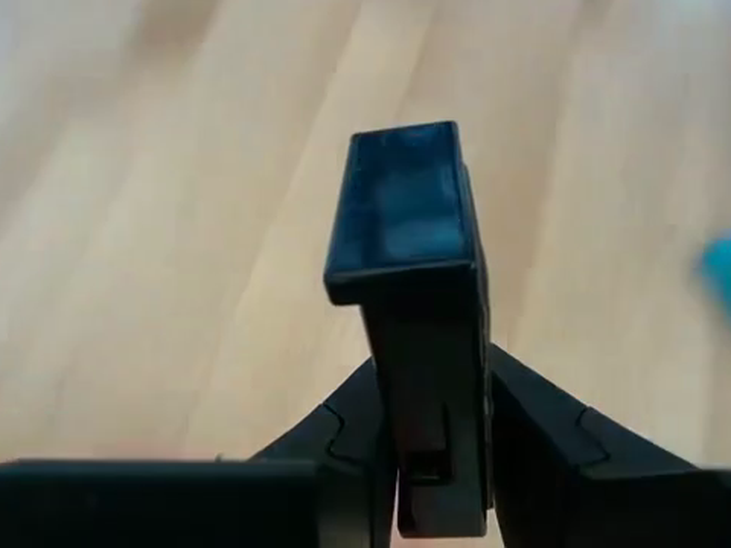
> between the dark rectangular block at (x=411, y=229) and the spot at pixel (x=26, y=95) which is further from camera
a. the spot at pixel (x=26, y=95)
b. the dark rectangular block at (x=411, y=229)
a
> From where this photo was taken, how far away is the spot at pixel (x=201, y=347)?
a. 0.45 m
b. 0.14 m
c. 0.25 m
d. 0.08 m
c
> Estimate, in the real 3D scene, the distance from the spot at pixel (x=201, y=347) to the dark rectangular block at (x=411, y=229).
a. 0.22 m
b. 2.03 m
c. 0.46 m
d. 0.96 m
a
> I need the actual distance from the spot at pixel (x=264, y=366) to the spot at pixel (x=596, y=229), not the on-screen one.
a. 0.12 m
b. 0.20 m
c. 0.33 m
b
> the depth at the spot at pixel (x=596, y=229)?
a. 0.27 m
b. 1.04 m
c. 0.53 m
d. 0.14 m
a
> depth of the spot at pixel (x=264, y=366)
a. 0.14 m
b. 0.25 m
b
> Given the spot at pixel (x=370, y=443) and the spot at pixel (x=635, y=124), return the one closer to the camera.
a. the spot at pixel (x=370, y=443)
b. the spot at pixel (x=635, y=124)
a
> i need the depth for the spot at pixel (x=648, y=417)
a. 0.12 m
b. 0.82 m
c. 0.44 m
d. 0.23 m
d
